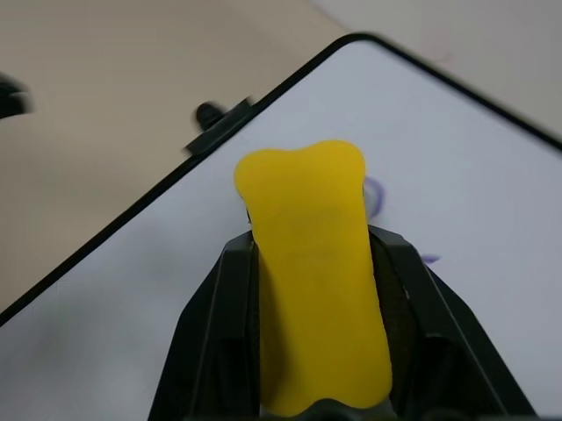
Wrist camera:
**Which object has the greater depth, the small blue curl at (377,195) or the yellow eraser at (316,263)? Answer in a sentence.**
Of the small blue curl at (377,195) and the yellow eraser at (316,263), the more distant from the viewpoint is the small blue curl.

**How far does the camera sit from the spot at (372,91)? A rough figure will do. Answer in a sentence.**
Relative to the camera, the spot at (372,91) sits at a depth of 13 cm.

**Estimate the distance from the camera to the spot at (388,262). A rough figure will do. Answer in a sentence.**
From where the picture was taken, the spot at (388,262) is about 8 cm away.

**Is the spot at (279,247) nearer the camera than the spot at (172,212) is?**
yes

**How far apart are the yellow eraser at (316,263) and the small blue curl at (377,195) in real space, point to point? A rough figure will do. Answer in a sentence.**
distance from the yellow eraser at (316,263) to the small blue curl at (377,195) is roughly 4 cm

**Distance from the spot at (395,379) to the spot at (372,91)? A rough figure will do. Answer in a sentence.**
The spot at (372,91) and the spot at (395,379) sit about 10 cm from each other.

